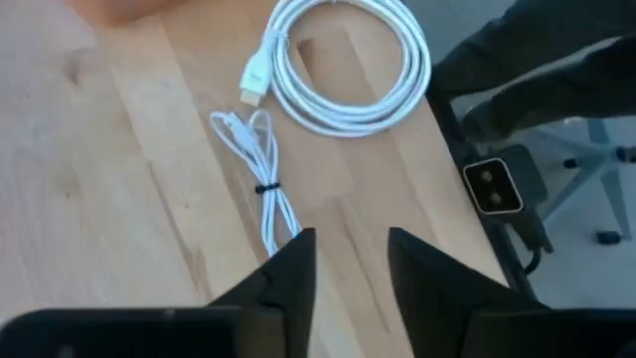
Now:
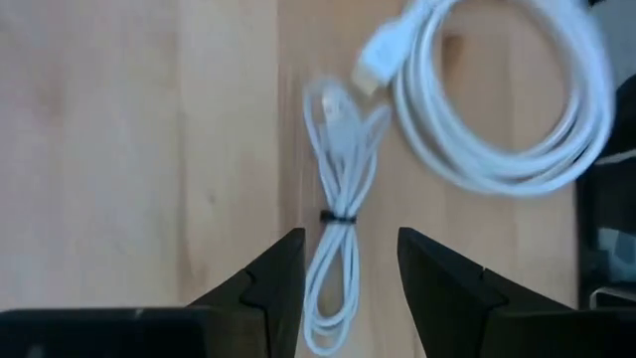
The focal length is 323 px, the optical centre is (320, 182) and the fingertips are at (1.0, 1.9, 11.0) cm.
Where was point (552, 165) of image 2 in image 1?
[405, 97]
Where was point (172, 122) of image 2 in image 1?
[144, 169]
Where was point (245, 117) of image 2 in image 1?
[187, 148]
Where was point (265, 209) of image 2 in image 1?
[223, 200]
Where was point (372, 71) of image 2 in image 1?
[250, 90]
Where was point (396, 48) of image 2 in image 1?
[261, 70]
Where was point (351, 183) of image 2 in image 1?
[263, 163]
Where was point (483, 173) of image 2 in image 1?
[358, 122]
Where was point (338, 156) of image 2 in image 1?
[250, 150]
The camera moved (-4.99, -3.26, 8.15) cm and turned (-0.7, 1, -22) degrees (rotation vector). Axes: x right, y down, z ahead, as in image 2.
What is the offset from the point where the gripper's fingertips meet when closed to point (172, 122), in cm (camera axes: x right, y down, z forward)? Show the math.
Same point in image 1: (144, 169)
Lens distortion: small
With the camera's turn undone = (144, 169) rotated by (0.7, -1, 22) degrees = (155, 98)
Parallax in y = 98 - 122 = -24 px
Pixels from centre = 98 - 182 = -84 px
Depth = (focal length × move down - pixels from centre × move ahead) / parallax = (323 × (-3.26) - (-84) × 8.15) / (-24) = (-1052.98 - (-684.6)) / (-24) = -368.38 / (-24) = 15.3 cm
Right of the camera = (x - centre x) × depth / focal length = (172 - 320) × 15.3 / 323 = -7.0 cm
Down from the camera = (y - centre y) × depth / focal length = (122 - 182) × 15.3 / 323 = -2.8 cm
Offset = (right, down, depth) - fingertips = (-7.0, -2.8, 15.3) - (1.0, 1.9, 11.0) = (-8.0, -4.7, 4.3) cm
If I closed now, would that point be between the fingertips? no
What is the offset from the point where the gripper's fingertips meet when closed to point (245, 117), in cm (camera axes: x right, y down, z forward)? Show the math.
Same point in image 1: (187, 148)
Lens distortion: small
With the camera's turn undone = (187, 148) rotated by (0.7, -1, 22) degrees = (204, 95)
Parallax in x = 204 - 245 = -41 px
Pixels from centre = 204 - 320 = -116 px
Depth = (focal length × move right - pixels from centre × move ahead) / parallax = (323 × (-4.99) - (-116) × 8.15) / (-41) = (-1611.77 - (-945.4)) / (-41) = -666.37 / (-41) = 16.3 cm
Right of the camera = (x - centre x) × depth / focal length = (245 - 320) × 16.3 / 323 = -3.8 cm
Down from the camera = (y - centre y) × depth / focal length = (117 - 182) × 16.3 / 323 = -3.3 cm
Offset = (right, down, depth) - fingertips = (-3.8, -3.3, 16.3) - (1.0, 1.9, 11.0) = (-4.8, -5.2, 5.3) cm
If I closed now, would that point be between the fingertips? no
